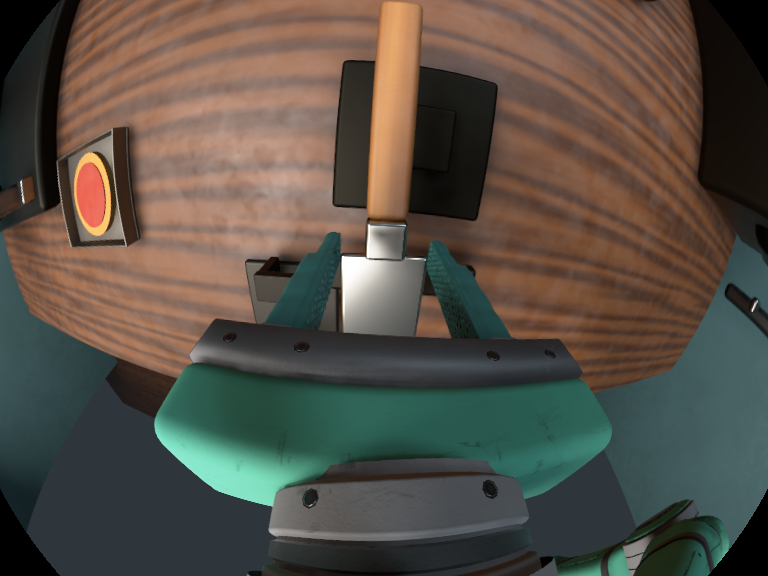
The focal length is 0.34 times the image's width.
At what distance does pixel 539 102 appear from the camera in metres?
0.24

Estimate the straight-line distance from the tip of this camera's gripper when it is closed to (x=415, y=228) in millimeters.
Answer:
136

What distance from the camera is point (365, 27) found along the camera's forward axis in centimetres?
19.6

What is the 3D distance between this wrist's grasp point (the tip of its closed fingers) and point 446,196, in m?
0.13

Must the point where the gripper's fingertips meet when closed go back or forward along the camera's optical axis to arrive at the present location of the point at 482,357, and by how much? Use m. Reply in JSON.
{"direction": "back", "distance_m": 0.131}

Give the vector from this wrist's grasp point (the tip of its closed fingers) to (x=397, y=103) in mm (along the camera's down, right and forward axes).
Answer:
(-90, 8, -66)

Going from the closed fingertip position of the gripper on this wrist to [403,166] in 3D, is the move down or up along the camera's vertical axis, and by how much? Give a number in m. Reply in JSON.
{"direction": "up", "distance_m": 0.051}

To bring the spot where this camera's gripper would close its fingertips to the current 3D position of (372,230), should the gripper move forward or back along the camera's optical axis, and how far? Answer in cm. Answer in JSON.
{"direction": "back", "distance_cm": 2.6}

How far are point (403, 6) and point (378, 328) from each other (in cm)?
26.5

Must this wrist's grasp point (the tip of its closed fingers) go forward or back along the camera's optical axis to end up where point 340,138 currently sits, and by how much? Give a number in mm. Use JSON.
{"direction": "forward", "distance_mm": 47}

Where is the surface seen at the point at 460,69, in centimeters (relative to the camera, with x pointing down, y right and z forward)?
(-25.9, 9.1, 22.4)

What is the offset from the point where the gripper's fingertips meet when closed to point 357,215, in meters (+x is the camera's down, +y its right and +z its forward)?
(-0.061, -0.034, 0.112)

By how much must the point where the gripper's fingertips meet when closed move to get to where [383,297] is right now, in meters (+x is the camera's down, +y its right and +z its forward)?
(0.038, -0.001, 0.015)

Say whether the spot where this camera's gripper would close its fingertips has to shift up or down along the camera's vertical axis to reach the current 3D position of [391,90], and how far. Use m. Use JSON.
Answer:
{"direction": "up", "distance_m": 0.098}

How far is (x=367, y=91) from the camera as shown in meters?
0.23

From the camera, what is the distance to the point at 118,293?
14.45 inches

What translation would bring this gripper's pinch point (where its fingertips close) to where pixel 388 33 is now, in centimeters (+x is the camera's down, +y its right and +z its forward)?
(-13.7, 0.2, -9.2)

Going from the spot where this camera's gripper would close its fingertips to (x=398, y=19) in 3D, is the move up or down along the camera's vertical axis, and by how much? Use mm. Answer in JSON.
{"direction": "up", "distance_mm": 148}

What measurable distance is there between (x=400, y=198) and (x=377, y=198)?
0.02 meters

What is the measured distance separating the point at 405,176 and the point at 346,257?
0.253 ft
